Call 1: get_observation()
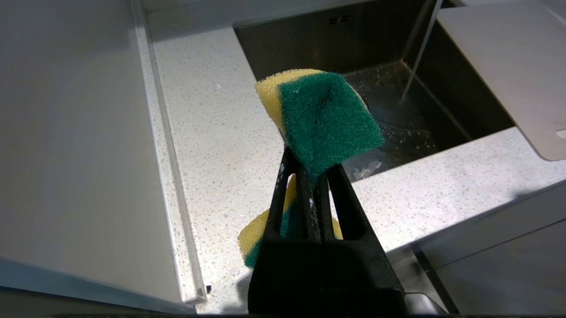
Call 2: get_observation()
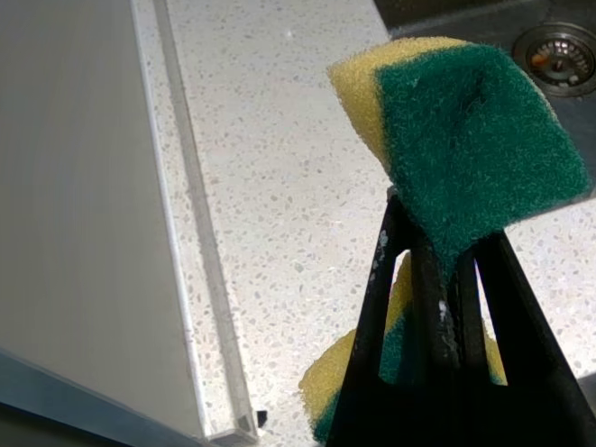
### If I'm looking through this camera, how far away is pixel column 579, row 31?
about 0.698 m

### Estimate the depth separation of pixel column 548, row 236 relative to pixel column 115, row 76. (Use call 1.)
about 0.317 m

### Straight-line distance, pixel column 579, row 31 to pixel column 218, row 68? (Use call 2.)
about 0.498 m

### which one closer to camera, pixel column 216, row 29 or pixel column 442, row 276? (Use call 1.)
pixel column 216, row 29

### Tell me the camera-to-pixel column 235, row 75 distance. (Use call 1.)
about 0.510 m

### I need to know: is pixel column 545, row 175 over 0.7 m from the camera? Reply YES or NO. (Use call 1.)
NO

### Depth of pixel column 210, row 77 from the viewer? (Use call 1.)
about 0.502 m

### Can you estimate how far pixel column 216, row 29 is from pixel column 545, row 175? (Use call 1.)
about 0.610 m

